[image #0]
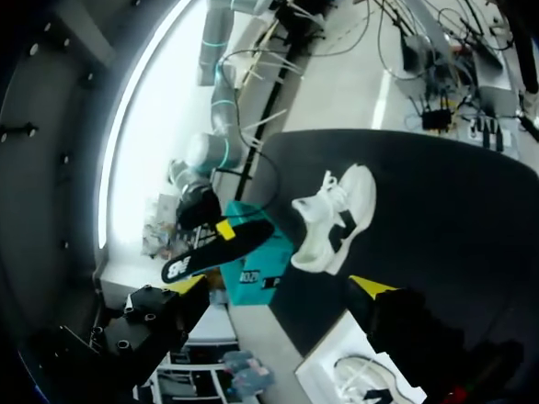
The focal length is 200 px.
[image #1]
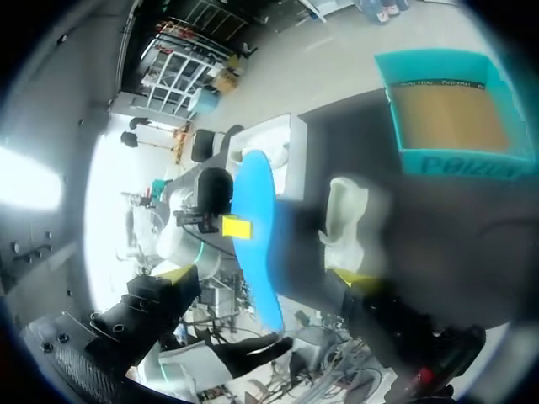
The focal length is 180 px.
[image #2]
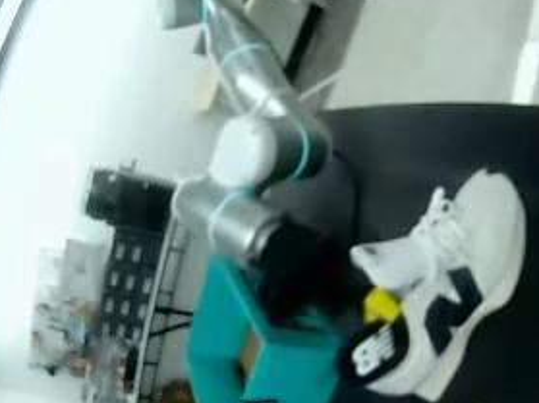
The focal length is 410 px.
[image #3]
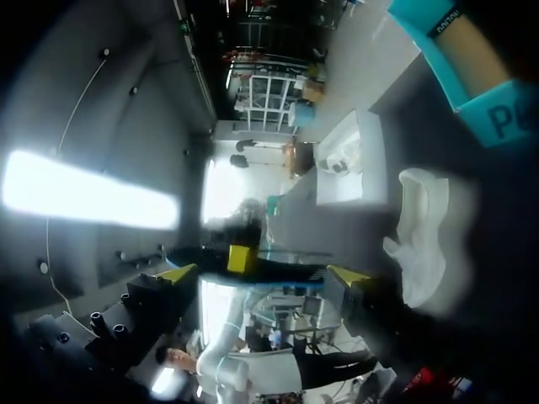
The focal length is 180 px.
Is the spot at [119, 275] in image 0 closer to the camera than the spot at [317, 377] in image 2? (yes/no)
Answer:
No
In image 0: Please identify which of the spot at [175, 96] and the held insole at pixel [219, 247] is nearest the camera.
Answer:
The held insole at pixel [219, 247]
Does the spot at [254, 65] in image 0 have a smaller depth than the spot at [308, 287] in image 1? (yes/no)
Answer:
No
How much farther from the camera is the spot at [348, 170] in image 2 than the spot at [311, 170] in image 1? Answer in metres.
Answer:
0.20 metres
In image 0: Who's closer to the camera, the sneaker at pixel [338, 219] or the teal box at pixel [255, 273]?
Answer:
The sneaker
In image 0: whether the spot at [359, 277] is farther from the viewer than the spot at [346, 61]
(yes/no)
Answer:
No
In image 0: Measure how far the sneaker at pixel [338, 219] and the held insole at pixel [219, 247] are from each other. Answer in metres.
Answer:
Around 0.26 metres
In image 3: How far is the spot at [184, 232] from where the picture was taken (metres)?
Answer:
Around 4.50 metres
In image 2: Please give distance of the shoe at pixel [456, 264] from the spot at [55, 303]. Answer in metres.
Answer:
Around 3.44 metres
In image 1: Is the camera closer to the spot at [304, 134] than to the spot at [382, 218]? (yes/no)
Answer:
No
